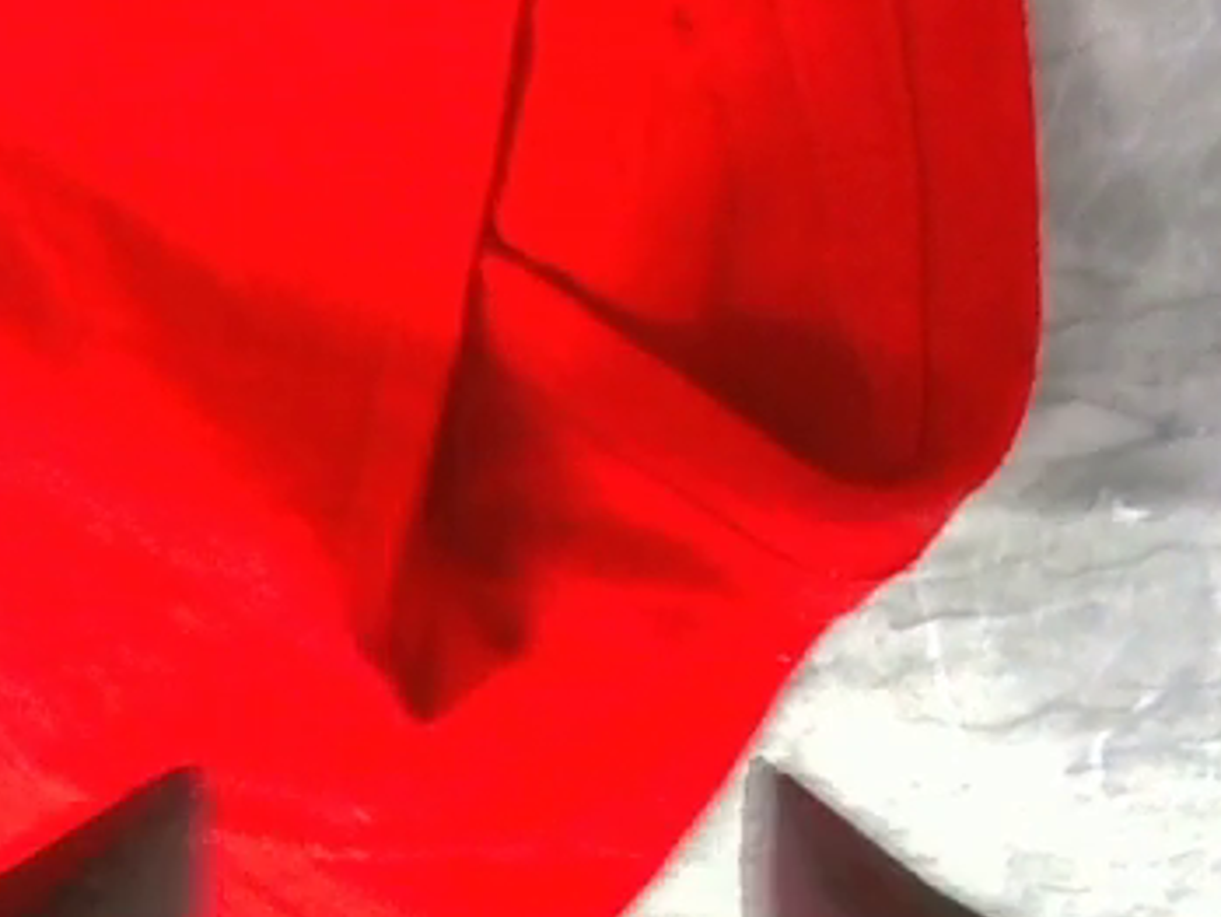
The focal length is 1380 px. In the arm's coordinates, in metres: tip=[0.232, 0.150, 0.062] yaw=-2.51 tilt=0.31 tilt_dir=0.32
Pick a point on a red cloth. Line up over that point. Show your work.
Red cloth: at (50, 299)
Going straight down, the gripper lands at: (592, 529)
Offset right in the image ~ -0.074 m
Offset up in the image ~ 0.022 m
Image right, in the arm's axes = (cos(yaw), sin(yaw)) = (cos(-2.51), sin(-2.51)) = (-0.807, -0.590)
Image up, in the arm's axes = (-sin(yaw), cos(yaw)) = (0.590, -0.807)
Move = offset right * image right + offset up * image up = -0.074 * (-0.807, -0.590) + 0.022 * (0.590, -0.807) = (0.073, 0.026) m
Goal = tip + move = (0.232, 0.150) + (0.073, 0.026) = (0.305, 0.176) m
Length of the move = sqrt(0.073**2 + 0.026**2) = 0.077 m
Lined up already (within 0.02 m)? 0.077 >= 0.02, so no
